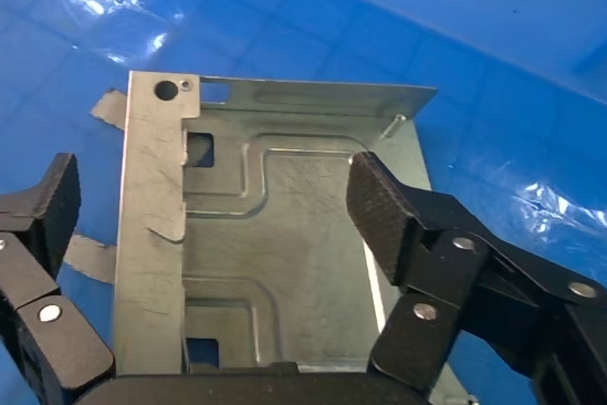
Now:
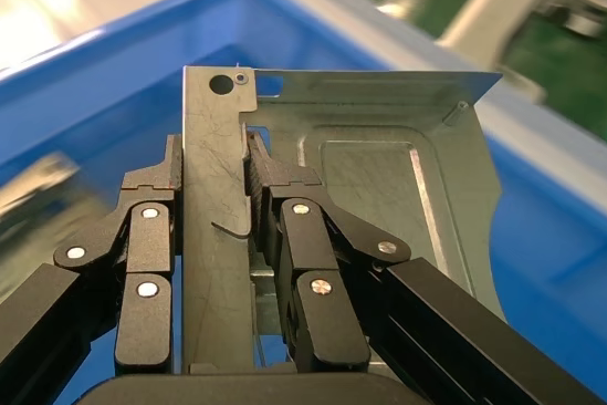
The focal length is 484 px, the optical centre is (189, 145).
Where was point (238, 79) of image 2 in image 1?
moved
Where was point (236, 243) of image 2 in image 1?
moved
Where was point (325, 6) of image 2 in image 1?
out of view
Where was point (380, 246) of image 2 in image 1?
on the gripper
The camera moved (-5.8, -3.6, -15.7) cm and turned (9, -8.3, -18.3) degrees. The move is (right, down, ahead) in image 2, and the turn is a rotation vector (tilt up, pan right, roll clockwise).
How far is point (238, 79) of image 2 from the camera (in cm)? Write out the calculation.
In image 1: it moved, so can't triangulate
Depth ≈ 15.6 cm
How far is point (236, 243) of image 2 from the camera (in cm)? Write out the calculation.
In image 1: it moved, so can't triangulate
Depth ≈ 13.0 cm
